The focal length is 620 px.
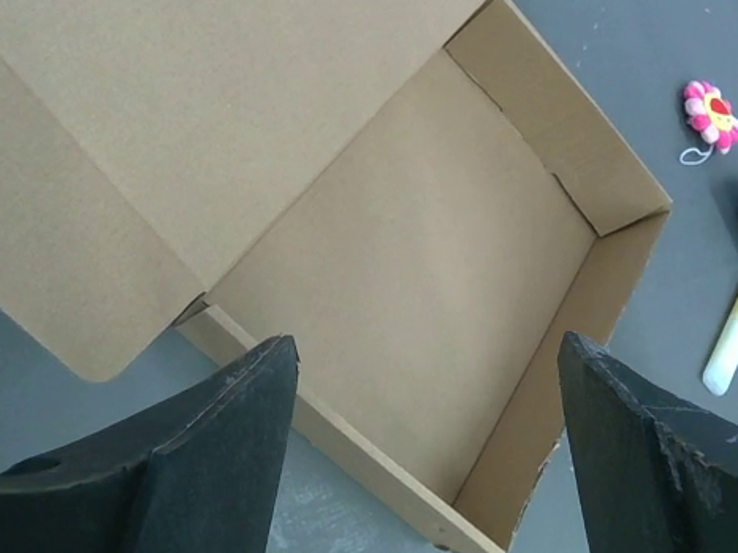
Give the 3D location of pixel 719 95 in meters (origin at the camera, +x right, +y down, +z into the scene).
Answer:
(0.327, -0.168, 0.546)

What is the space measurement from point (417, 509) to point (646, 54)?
446mm

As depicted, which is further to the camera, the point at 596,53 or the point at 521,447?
the point at 596,53

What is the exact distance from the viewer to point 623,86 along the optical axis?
0.500 meters

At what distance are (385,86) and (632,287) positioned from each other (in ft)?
0.664

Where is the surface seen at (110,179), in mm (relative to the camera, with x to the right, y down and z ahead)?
(-87, -33, 216)

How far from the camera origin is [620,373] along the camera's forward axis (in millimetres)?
112

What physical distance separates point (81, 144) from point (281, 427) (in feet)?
0.418

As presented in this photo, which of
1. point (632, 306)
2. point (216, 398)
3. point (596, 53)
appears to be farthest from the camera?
point (596, 53)

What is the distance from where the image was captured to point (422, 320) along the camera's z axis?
362 mm

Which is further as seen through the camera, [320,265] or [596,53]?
[596,53]

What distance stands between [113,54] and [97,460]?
174mm

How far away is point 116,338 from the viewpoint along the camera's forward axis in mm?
214

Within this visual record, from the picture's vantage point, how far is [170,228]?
233mm

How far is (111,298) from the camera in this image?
0.215 m

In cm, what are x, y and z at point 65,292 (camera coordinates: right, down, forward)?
(-9.5, 0.5, 20.2)

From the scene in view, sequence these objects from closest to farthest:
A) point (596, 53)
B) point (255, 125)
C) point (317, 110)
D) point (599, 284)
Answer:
point (255, 125)
point (317, 110)
point (599, 284)
point (596, 53)

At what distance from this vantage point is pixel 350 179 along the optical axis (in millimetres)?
358

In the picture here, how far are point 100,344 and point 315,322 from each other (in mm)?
135

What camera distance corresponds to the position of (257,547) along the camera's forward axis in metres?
0.122

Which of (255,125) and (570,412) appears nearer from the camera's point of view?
(570,412)

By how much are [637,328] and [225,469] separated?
0.415 m

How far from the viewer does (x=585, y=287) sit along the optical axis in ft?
1.354
